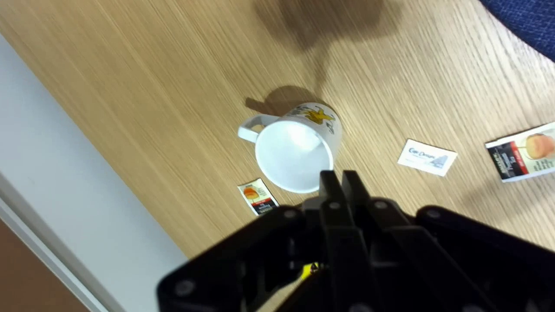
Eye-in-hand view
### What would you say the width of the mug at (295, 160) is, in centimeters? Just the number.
10.2

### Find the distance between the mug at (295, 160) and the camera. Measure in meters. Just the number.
0.411

